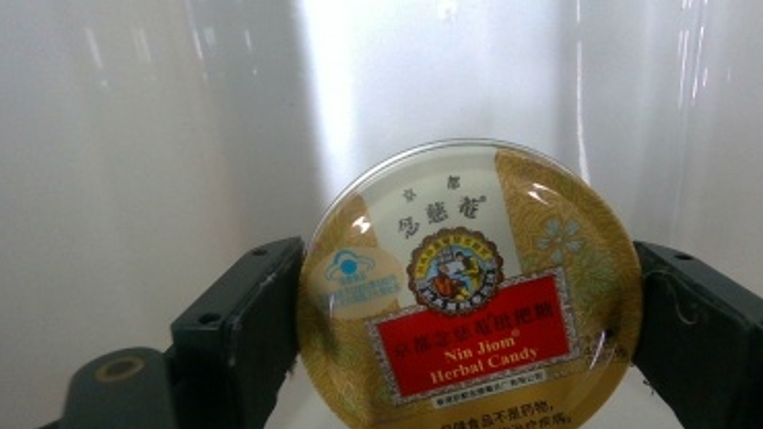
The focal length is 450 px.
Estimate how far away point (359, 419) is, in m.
0.091
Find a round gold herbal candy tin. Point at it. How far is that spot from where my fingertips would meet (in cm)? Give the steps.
Where the fingertips would meet: at (453, 273), depth ≈ 11.2 cm
Round gold herbal candy tin: at (469, 304), depth ≈ 8.4 cm
Ahead = object depth − fingertip depth = 8.4 − 11.2 = -2.8 cm
Right of the fingertips ≈ 0.1 cm
Down from the fingertips ≈ 0.4 cm
Straight-line distance = √(ahead² + right² + down²) = √((-2.8)² + 0.1² + 0.4²) = 2.8 cm
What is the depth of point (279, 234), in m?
0.157
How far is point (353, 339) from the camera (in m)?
0.086
